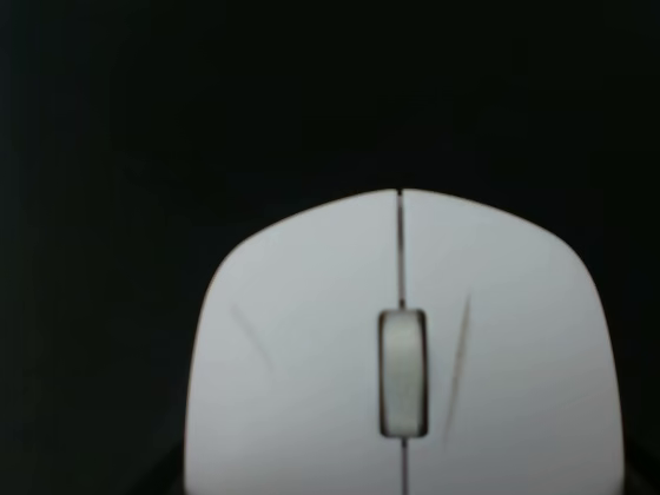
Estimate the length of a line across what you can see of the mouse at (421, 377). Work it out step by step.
Physical size: about 5.8 cm
Edge pixels: (190, 377), (615, 377)
Size in the image = 615 - 190 = 425 px
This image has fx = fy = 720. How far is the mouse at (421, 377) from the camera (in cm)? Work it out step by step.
Distance from the camera = focal length * physical size / size in the image = 720 * 5.8 / 425 = 9.8 cm
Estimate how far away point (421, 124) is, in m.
0.177
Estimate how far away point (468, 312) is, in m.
0.097
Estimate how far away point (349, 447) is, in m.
0.094
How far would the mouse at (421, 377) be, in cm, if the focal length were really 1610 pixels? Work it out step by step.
Distance from the camera = focal length * physical size / size in the image = 1610 * 5.8 / 425 = 22.0 cm
